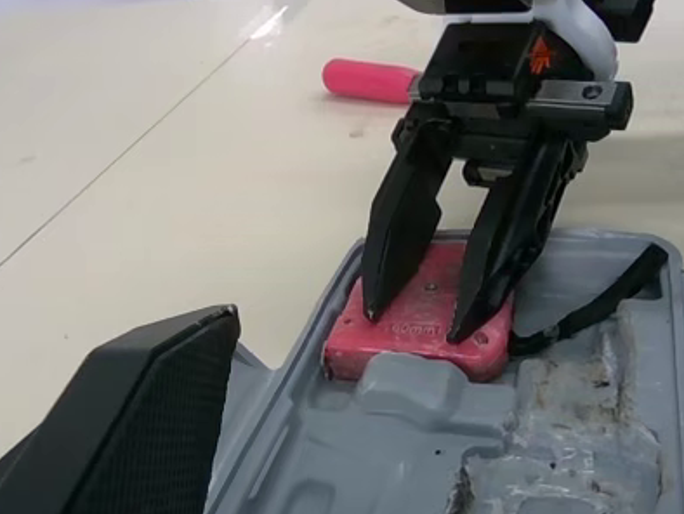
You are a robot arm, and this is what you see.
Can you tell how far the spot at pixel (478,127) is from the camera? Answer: The depth is 231 mm.
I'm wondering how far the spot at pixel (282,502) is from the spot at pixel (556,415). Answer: They're about 83 mm apart.
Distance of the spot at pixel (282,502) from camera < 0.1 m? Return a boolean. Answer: false
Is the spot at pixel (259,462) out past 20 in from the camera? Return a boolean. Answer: false
